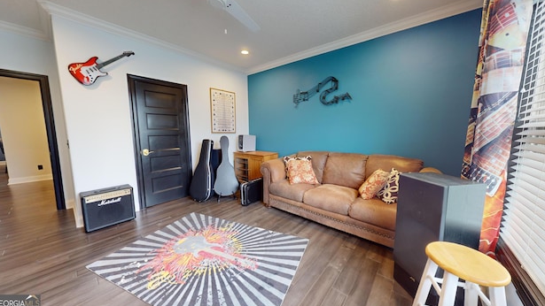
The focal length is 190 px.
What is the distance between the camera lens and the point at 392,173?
2071 mm

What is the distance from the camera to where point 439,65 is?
2.10 meters

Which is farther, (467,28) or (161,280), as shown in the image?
(467,28)

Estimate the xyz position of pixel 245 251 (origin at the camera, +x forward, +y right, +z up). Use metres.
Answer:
(1.87, -0.26, -0.98)

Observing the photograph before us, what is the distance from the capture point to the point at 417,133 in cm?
229

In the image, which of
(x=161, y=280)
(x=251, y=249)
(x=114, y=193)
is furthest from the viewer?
(x=114, y=193)

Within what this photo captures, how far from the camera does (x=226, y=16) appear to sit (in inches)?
83.0

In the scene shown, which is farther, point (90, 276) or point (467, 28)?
point (467, 28)

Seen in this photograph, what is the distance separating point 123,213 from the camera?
246 cm

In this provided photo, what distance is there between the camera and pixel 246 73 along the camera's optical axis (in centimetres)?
410

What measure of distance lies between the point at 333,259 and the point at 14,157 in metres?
6.93

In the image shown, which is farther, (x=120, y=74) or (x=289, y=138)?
(x=289, y=138)

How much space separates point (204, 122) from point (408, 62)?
3.27m

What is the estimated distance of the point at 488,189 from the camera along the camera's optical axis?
1170 millimetres

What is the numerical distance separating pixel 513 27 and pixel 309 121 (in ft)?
7.63

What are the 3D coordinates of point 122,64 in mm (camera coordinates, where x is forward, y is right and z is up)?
(2556, -2014, 1204)

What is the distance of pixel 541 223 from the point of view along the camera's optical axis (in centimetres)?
93

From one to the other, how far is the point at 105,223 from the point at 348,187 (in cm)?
315

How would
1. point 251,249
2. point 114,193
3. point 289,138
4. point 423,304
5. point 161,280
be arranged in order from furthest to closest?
point 289,138, point 114,193, point 251,249, point 161,280, point 423,304

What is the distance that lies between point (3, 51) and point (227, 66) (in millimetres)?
2792

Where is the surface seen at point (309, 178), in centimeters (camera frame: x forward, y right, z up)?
(278, 57, -38)

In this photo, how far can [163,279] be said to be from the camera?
1549 mm

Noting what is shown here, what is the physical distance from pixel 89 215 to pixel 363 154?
3584 millimetres
